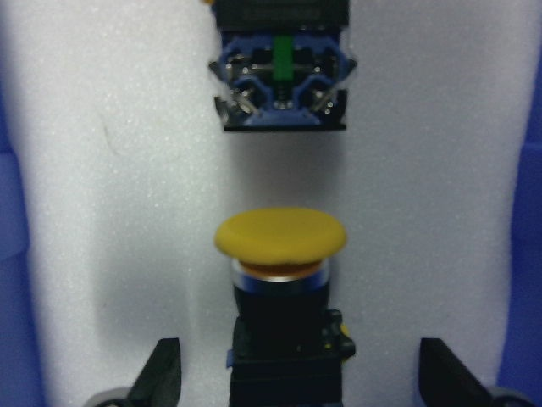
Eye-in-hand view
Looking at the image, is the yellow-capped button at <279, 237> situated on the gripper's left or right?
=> left
